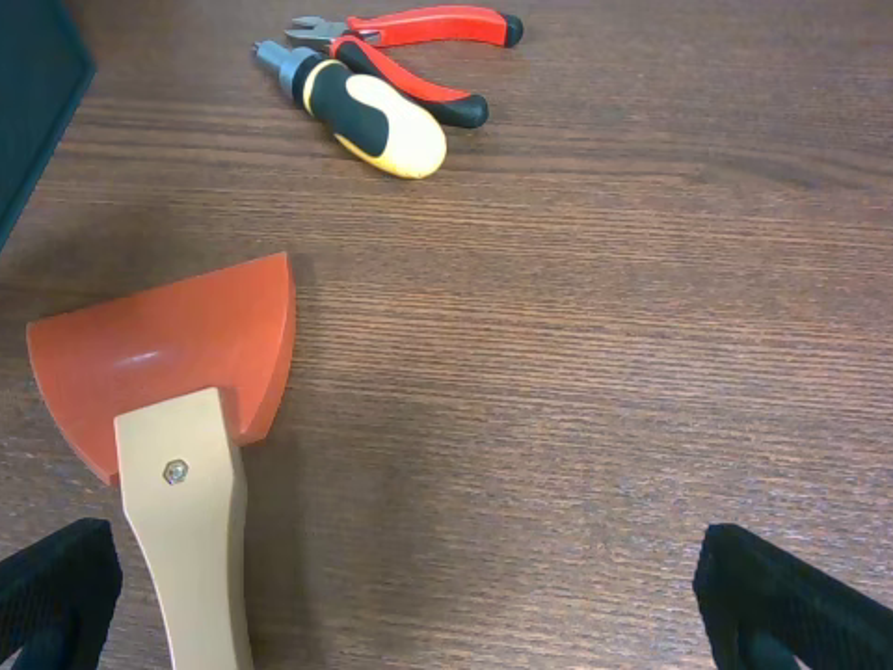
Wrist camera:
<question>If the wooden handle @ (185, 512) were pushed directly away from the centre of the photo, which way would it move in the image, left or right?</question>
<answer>left</answer>
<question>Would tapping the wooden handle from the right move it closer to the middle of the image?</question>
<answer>no</answer>
